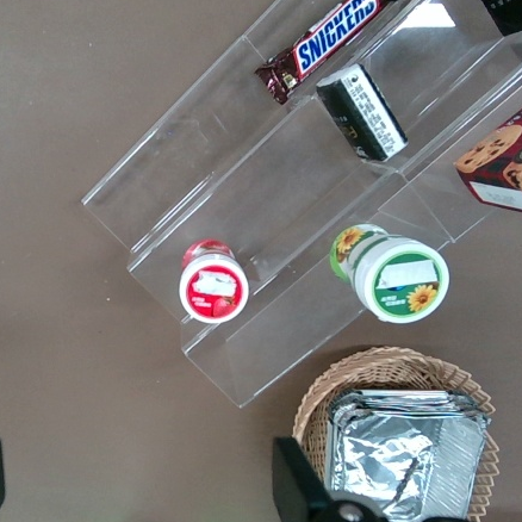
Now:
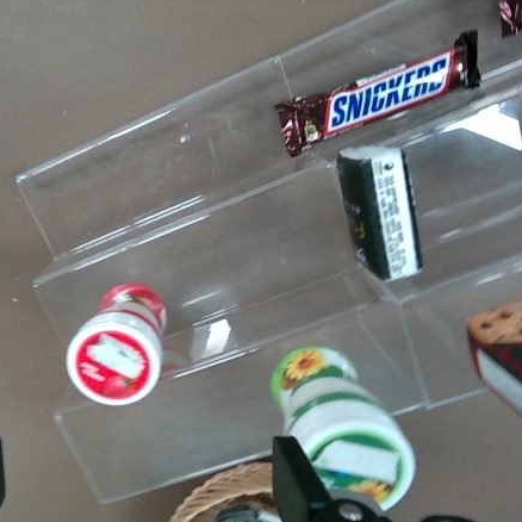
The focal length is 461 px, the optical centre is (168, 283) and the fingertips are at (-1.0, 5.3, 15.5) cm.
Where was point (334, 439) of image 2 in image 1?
[383, 266]
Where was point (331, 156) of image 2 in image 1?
[312, 91]
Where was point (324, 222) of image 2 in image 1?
[324, 141]
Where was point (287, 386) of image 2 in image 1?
[342, 259]
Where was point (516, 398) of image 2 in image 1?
[506, 200]
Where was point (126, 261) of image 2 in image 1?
[190, 226]
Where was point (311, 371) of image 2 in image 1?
[354, 240]
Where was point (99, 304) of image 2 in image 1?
[182, 263]
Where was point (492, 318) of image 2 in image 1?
[471, 155]
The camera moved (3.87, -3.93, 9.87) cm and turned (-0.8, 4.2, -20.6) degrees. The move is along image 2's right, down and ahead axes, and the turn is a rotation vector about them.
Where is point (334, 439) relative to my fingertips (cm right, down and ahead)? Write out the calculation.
Match in image 1: (383, 266)
Lens distortion: small
With the camera's turn undone = (383, 266) rotated by (0.8, -4.2, 20.6) degrees = (337, 329)
Shift in y = 329 − 439 = -110 px
Pixels from centre = 329 − 283 = 46 px
Depth = (focal length × move down − pixels from centre × move ahead) ÷ shift = (461 × (-3.93) − 46 × 9.87) ÷ (-110) = (-1811.73 − 454.02) ÷ (-110) = -2265.75 ÷ (-110) = 20.6 cm
Right of the camera = (x − centre x) × depth ÷ focal length = (334 − 168) × 20.6 ÷ 461 = 7.4 cm
Down from the camera = (y − centre y) × depth ÷ focal length = (439 − 283) × 20.6 ÷ 461 = 7.0 cm
From the fingertips = (right, down, depth) − fingertips = (7.4, 7.0, 20.6) − (-1.0, 5.3, 15.5) = (8.4, 1.7, 5.1) cm
Would the fingertips close on that exact spot? no
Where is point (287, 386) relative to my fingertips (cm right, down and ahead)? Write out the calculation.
Match in image 1: (342, 259)
Lens distortion: small
With the camera's turn undone = (342, 259) rotated by (0.8, -4.2, 20.6) degrees = (304, 309)
Shift in y = 309 − 386 = -77 px
Pixels from centre = 309 − 283 = 26 px
Depth = (focal length × move down − pixels from centre × move ahead) ÷ shift = (461 × (-3.93) − 26 × 9.87) ÷ (-77) = (-1811.73 − 256.62) ÷ (-77) = -2068.35 ÷ (-77) = 26.9 cm
Right of the camera = (x − centre x) × depth ÷ focal length = (287 − 168) × 26.9 ÷ 461 = 6.9 cm
Down from the camera = (y − centre y) × depth ÷ focal length = (386 − 283) × 26.9 ÷ 461 = 6.0 cm
From the fingertips = (right, down, depth) − fingertips = (6.9, 6.0, 26.9) − (-1.0, 5.3, 15.5) = (7.9, 0.7, 11.4) cm
Would the fingertips close on that exact spot? no
